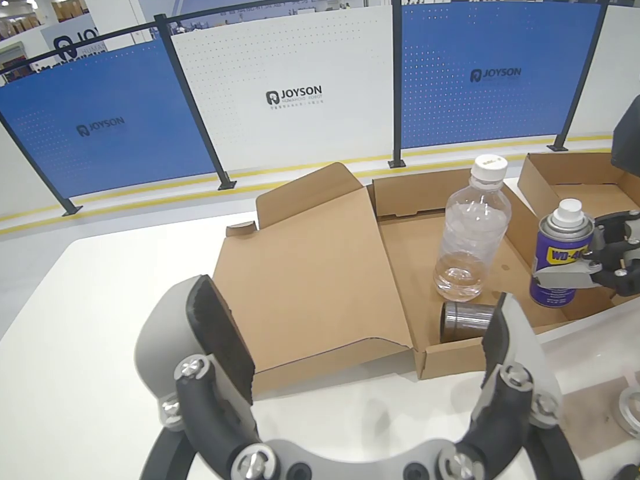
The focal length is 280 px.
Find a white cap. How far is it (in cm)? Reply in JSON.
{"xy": [488, 167], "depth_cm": 24.9}
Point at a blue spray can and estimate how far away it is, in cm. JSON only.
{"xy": [566, 231], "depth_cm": 23.4}
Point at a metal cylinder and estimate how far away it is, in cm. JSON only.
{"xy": [462, 321], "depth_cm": 29.6}
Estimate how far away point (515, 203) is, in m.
0.419
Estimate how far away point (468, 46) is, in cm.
178.9
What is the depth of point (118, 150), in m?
2.046
